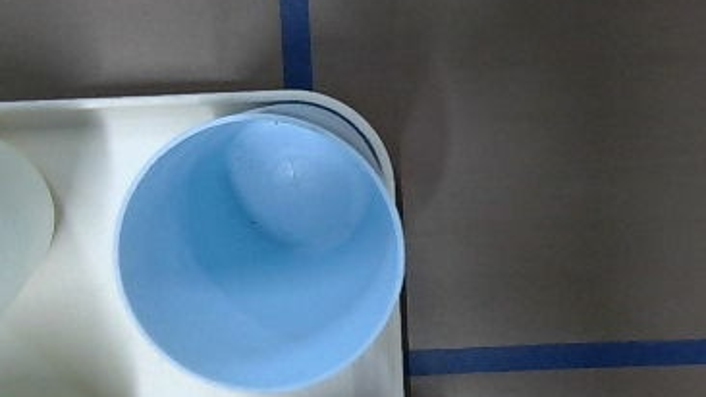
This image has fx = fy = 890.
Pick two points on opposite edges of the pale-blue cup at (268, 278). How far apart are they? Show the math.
Real size: about 8.5 cm
Endpoints: (216, 120), (304, 385)
Size in the image = sqrt((304 - 216)^2 + (385 - 120)^2) = 279 px
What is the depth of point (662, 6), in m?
0.310
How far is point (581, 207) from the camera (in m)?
0.323
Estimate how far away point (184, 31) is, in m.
0.310
